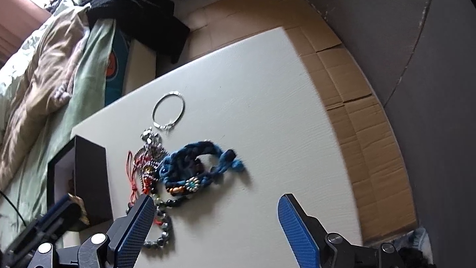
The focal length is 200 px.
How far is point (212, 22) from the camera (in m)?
0.987
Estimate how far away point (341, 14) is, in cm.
53.6
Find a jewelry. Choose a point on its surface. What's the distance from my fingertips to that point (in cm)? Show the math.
Where the fingertips would meet: pixel (216, 200), depth ≈ 12.9 cm
Jewelry: pixel (170, 123), depth ≈ 24.4 cm
Forward = object depth − fingertip depth = 24.4 − 12.9 = 11.5 cm
Right of the fingertips ≈ -5.5 cm
Down from the fingertips ≈ -6.1 cm
Straight-line distance = √(forward² + right² + down²) = √(11.5² + (-5.5)² + (-6.1)²) = 14.1 cm
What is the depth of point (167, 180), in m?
0.202
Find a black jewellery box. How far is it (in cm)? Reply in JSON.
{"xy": [76, 171], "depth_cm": 21.6}
